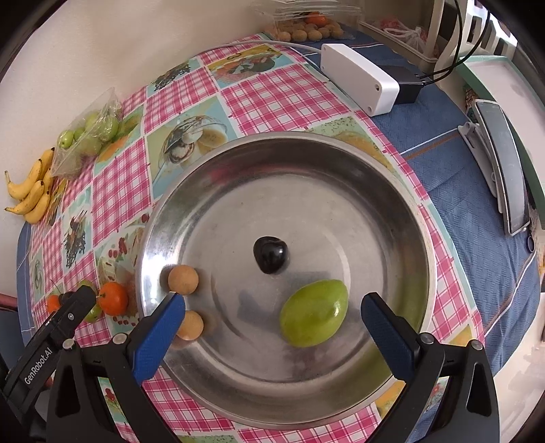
Of the pair the white box and the green mango, the one farther out is the white box.
A grasp on the dark cherry requires a jaw opening of about 0.025 m.
The steel bowl is at a depth of 0.132 m.
